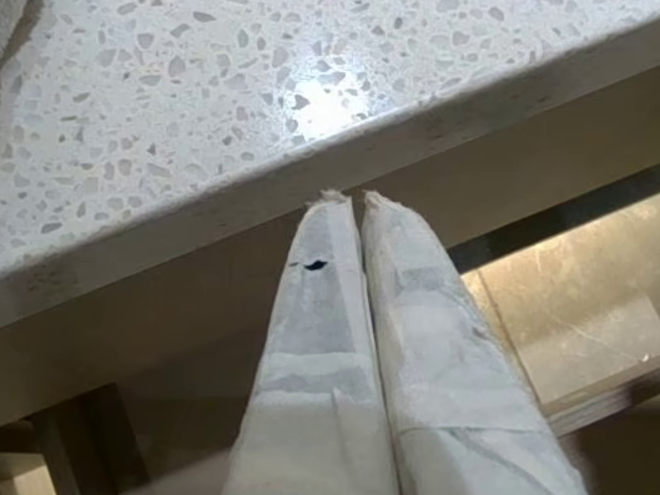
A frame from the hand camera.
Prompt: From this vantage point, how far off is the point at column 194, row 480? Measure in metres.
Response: 0.719 metres

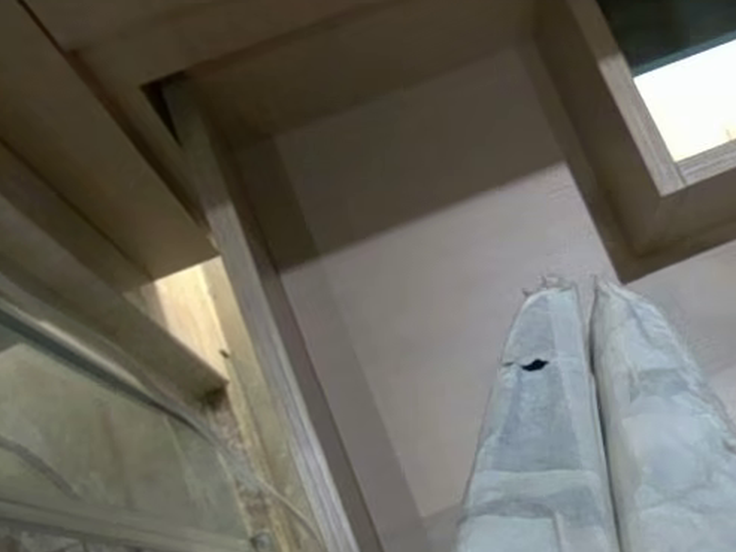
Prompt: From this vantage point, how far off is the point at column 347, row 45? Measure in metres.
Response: 0.677 metres

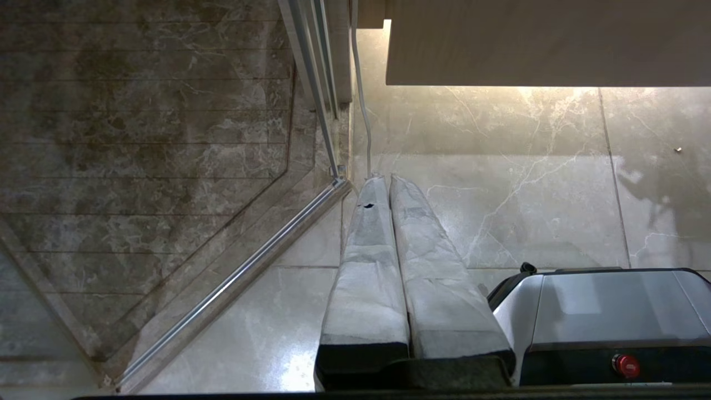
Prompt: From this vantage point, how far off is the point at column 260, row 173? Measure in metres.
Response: 0.772 metres

